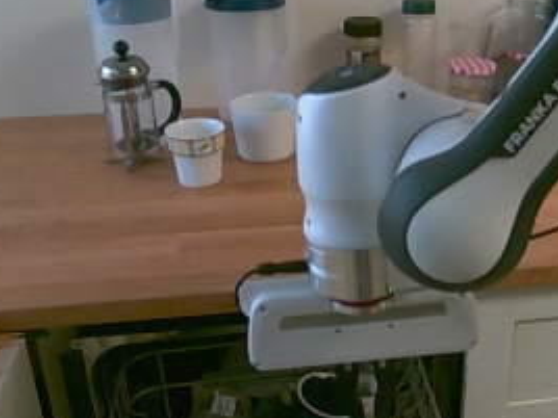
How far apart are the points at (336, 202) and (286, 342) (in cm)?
14.8
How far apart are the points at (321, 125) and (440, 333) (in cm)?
22.2
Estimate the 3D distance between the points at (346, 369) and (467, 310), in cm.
12.1
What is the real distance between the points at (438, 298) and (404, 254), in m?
0.17
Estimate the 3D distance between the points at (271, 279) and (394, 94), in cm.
19.5
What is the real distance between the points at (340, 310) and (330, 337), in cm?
2.7
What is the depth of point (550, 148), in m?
0.52
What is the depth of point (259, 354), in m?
0.71
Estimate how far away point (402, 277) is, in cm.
67.3
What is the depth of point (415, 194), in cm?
54.0
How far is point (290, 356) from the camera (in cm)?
71.7
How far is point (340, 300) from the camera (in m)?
0.69
